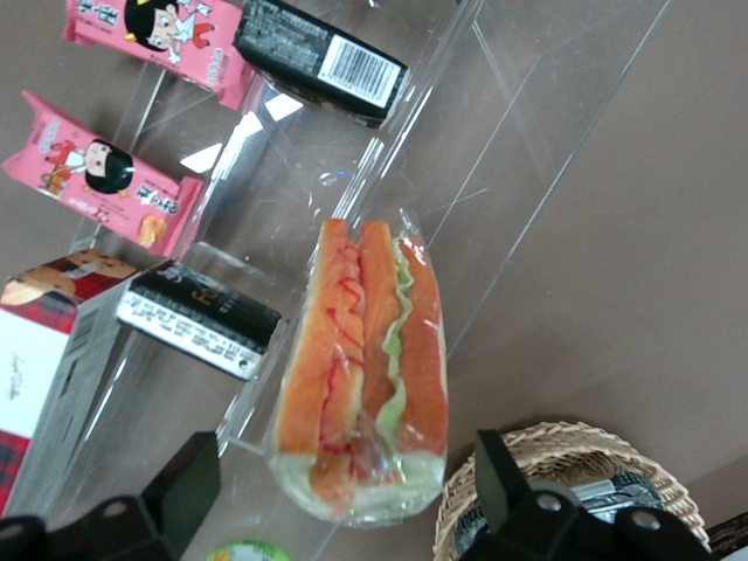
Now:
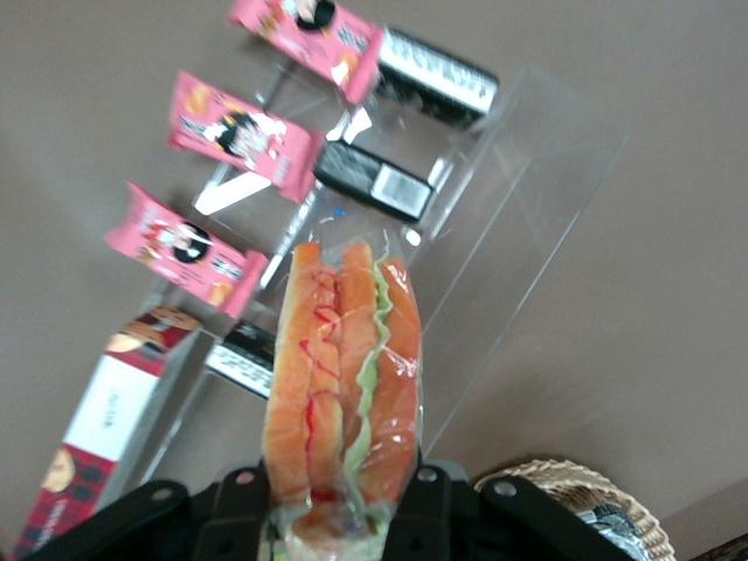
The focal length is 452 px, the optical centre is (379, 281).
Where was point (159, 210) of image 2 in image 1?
[63, 126]
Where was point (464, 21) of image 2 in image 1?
out of view
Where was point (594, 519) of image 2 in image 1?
[612, 490]
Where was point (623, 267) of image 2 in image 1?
[652, 192]
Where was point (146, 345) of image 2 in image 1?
[50, 295]
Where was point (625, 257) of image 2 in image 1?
[655, 181]
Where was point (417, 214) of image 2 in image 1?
[384, 103]
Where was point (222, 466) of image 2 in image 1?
[183, 435]
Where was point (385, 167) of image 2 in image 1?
[335, 37]
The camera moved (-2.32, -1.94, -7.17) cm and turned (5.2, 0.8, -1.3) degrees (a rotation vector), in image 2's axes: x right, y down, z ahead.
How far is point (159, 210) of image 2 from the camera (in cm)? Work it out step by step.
Match in image 1: (63, 126)
Lens distortion: small
Without the rotation = (63, 126) rotated by (-5.2, -0.8, 1.3) degrees = (65, 162)
Disparity in x = 65 - 159 = -94 px
Pixels from centre = 65 - 379 = -314 px
Depth = (focal length × move right - pixels from centre × move ahead) / disparity = (452 × (-2.32) - (-314) × (-7.17)) / (-94) = (-1048.64 - 2251.38) / (-94) = -3300.02 / (-94) = 35.1 cm
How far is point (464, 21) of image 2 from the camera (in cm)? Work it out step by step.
Match in image 1: out of view, so can't triangulate
Estimated depth ≈ 39.9 cm
